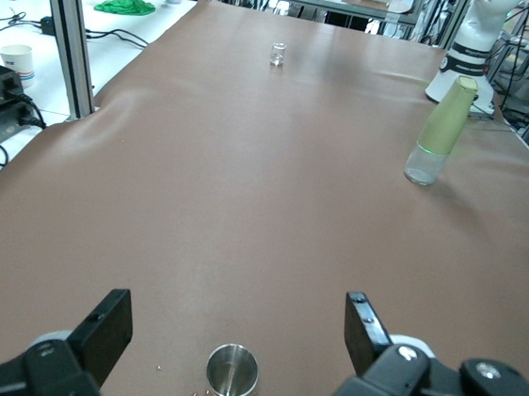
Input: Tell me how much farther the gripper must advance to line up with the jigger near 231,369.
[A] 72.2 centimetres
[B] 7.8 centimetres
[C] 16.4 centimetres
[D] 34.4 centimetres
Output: C
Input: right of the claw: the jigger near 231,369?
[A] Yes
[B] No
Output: B
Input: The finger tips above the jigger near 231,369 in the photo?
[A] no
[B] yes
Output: B
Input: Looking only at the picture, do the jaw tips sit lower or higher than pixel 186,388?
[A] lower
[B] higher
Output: B
